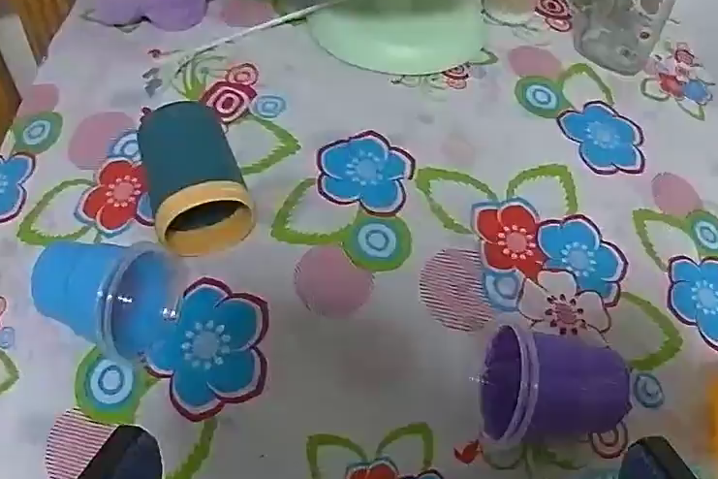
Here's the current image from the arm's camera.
> Which way should the wrist camera pan, left or right, to push the purple cup at (x=544, y=384) out of the image soonest? Format: JSON
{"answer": "left"}
> Printing this photo line by line beginning at the top, would the blue cup at (x=140, y=283) start printing later than the purple cup at (x=544, y=384)? Format: JSON
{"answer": "no"}
> Which side of the purple cup at (x=544, y=384), left or right in the camera view, faces away from the blue cup at (x=140, y=283)? Format: JSON
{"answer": "right"}
